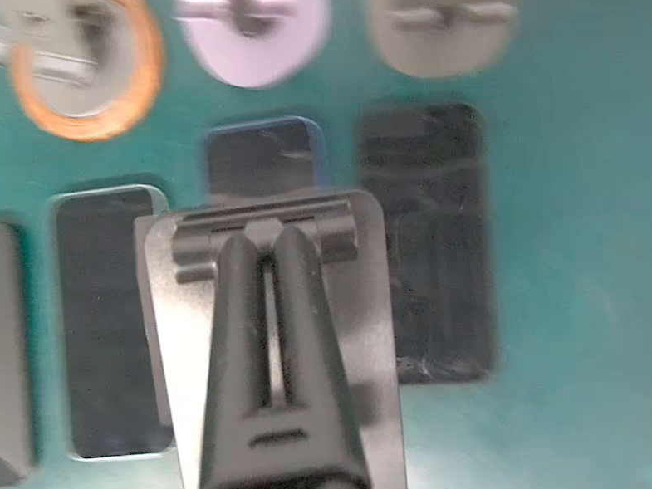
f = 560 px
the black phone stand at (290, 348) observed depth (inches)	3.8
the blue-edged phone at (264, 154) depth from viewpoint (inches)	13.0
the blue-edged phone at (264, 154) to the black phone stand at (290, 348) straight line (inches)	9.6
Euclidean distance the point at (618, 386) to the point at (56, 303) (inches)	13.0
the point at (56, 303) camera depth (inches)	13.4
